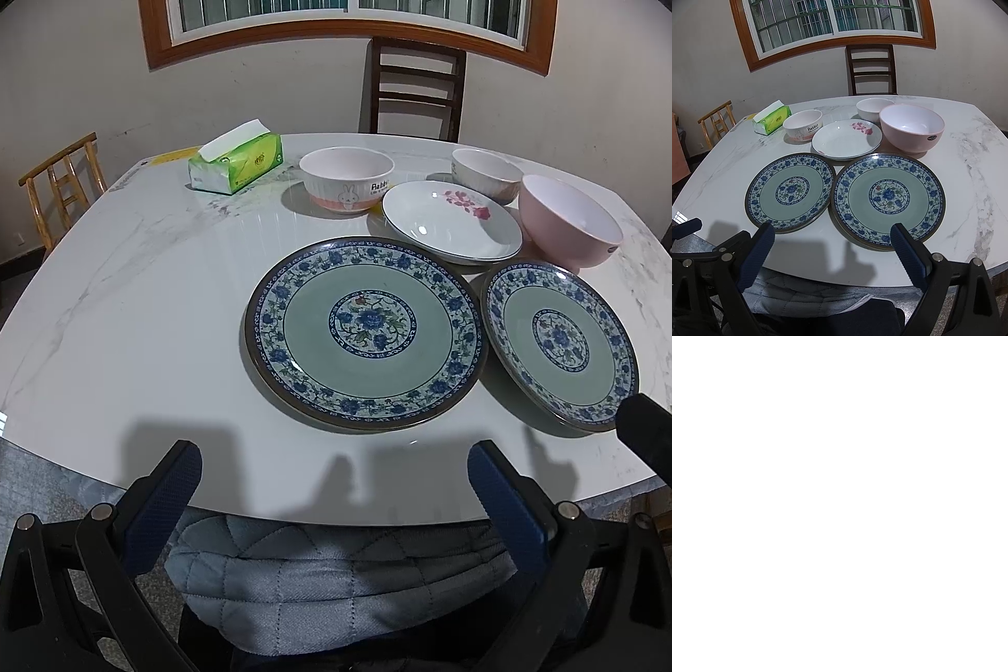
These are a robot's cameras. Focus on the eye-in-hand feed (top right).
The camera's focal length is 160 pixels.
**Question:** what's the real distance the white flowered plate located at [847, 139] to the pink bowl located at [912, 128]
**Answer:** approximately 16.9 centimetres

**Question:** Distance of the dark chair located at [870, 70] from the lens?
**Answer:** approximately 100.0 centimetres

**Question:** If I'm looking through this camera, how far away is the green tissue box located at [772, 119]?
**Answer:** approximately 50.6 centimetres

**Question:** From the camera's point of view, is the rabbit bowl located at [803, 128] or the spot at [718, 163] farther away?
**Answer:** the spot at [718, 163]

